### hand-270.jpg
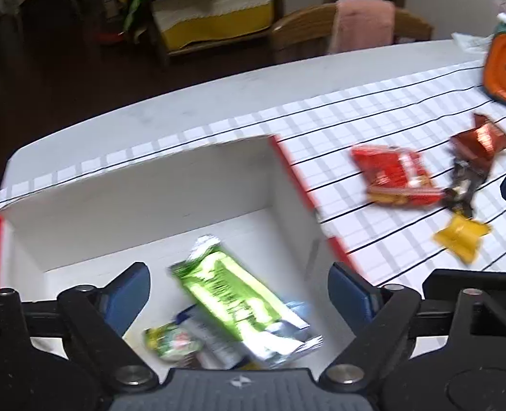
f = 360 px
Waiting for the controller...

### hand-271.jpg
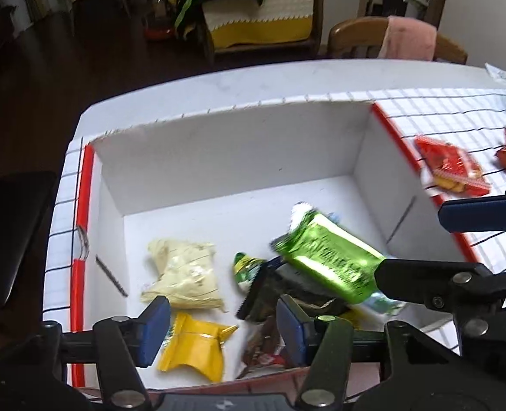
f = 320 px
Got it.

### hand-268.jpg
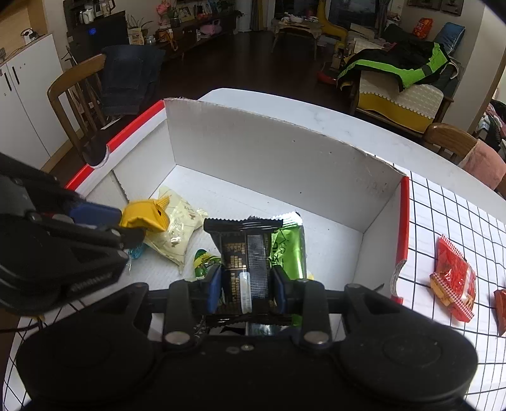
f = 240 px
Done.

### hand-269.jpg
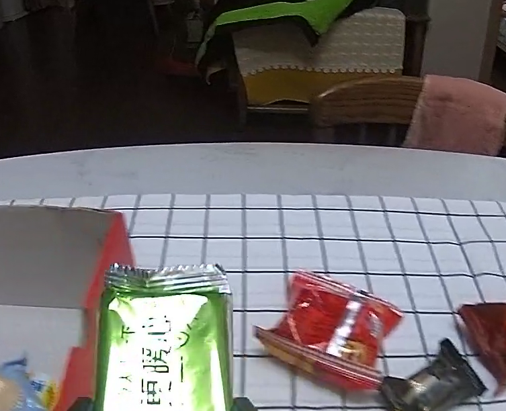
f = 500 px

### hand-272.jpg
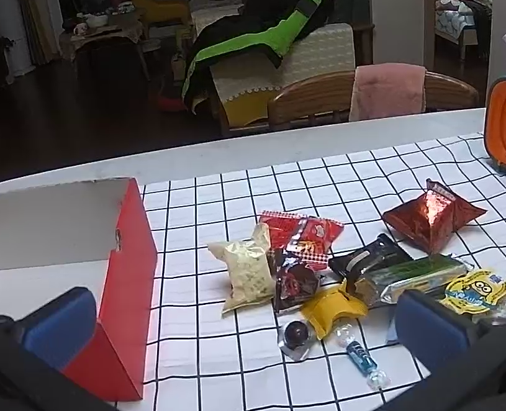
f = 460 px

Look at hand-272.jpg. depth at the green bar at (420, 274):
41 centimeters
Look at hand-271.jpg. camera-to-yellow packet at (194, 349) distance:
23 centimeters
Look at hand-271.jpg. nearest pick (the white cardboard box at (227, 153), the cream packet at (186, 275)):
the cream packet
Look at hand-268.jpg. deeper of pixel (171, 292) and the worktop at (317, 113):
the worktop at (317, 113)
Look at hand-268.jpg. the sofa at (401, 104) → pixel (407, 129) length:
24 centimeters
